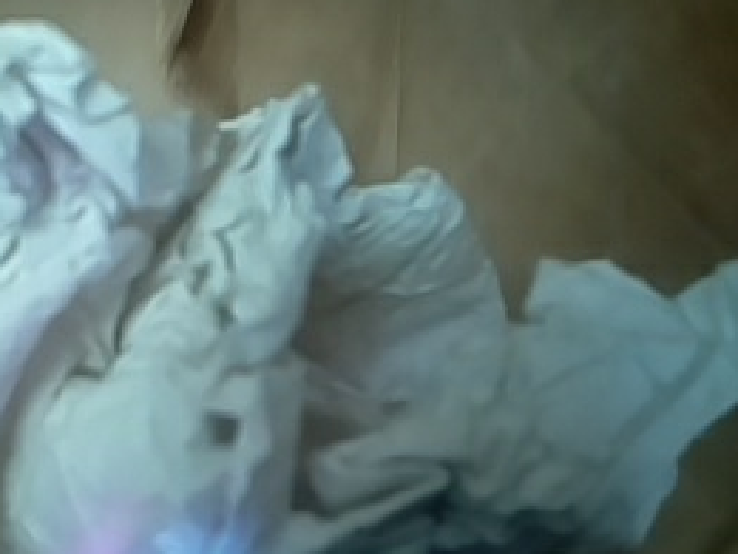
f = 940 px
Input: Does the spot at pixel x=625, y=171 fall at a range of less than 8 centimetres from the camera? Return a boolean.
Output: False
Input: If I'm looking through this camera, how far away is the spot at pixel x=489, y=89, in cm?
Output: 16.9 centimetres.
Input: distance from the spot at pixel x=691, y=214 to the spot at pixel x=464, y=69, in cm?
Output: 4.6 centimetres.
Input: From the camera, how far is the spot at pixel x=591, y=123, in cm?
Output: 17.3 centimetres.
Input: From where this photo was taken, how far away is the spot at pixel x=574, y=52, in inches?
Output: 6.7 inches.
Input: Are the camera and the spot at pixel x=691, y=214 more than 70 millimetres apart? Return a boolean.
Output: True
